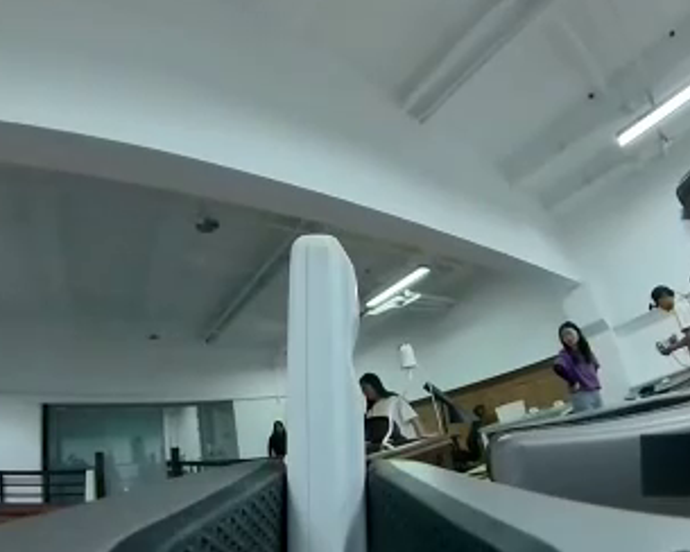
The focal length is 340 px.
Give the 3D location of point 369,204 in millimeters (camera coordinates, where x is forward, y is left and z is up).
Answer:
(2116, -156, 446)

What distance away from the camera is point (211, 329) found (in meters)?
6.559

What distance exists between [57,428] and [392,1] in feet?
26.870

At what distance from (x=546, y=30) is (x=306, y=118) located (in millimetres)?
2691

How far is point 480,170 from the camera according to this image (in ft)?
12.908

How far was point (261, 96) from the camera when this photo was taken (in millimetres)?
1975

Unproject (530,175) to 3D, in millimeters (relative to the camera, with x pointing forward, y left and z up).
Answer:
(4356, -2551, 1408)

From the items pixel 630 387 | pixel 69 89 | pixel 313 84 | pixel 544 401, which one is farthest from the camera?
pixel 544 401

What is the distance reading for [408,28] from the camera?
273.2cm

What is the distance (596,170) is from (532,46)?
2.607m

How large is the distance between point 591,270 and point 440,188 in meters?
3.767

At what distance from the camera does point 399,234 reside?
7.919ft

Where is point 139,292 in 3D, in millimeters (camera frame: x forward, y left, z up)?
(4928, 3280, -240)

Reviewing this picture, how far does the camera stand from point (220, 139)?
1.583 meters

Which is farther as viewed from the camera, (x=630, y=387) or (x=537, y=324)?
(x=537, y=324)

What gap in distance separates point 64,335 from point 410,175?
21.371 ft

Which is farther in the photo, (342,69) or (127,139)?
(342,69)

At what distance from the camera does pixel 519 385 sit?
570.5 centimetres

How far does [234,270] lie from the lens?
5.045m

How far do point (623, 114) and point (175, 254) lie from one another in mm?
6155

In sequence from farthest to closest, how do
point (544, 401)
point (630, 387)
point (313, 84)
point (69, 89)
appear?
point (544, 401), point (630, 387), point (313, 84), point (69, 89)

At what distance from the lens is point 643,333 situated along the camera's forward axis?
13.878 ft

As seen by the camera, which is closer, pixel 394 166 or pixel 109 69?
pixel 109 69
